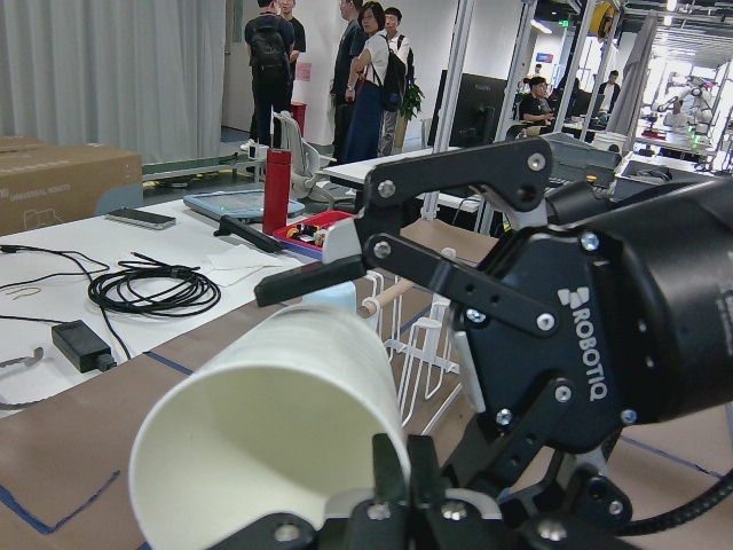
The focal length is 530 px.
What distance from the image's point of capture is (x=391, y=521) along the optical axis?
0.110 meters

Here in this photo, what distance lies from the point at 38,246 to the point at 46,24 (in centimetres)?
280.6

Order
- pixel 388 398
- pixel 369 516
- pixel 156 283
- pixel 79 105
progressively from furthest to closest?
pixel 79 105 > pixel 156 283 > pixel 388 398 > pixel 369 516

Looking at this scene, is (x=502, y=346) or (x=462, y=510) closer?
(x=462, y=510)

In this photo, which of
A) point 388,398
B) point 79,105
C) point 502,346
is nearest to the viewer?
point 388,398

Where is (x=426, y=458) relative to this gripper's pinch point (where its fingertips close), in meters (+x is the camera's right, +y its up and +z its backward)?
(0.003, 0.009, 0.020)

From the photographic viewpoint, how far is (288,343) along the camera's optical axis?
154 mm

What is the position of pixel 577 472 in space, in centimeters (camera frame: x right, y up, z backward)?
(7.5, -7.0, -19.0)

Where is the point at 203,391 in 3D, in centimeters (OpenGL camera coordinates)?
(-5.5, -3.8, -17.7)

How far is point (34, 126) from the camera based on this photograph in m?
3.308

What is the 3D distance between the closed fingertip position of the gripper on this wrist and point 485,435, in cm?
3.8

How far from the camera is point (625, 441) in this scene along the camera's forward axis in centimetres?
67.2

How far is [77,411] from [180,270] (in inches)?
21.20

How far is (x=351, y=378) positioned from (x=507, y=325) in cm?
6.1

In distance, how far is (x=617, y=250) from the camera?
0.542ft

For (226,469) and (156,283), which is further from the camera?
(156,283)

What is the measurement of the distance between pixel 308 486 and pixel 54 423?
1.622ft

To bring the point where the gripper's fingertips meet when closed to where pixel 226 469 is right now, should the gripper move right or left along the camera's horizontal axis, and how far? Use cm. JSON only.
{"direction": "left", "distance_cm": 6.0}

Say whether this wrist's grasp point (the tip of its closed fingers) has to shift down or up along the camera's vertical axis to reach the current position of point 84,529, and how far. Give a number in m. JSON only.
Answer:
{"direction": "down", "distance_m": 0.157}

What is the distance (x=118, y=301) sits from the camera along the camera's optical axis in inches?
37.59

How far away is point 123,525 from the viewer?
45.8cm

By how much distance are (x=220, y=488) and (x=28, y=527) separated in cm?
39.0

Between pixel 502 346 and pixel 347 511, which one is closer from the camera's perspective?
pixel 347 511

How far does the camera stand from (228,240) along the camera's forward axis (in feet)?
4.381

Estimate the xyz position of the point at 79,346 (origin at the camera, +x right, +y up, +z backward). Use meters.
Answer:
(-0.422, -0.101, -0.773)

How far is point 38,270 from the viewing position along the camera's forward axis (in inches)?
40.83

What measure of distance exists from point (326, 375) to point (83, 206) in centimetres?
314.1
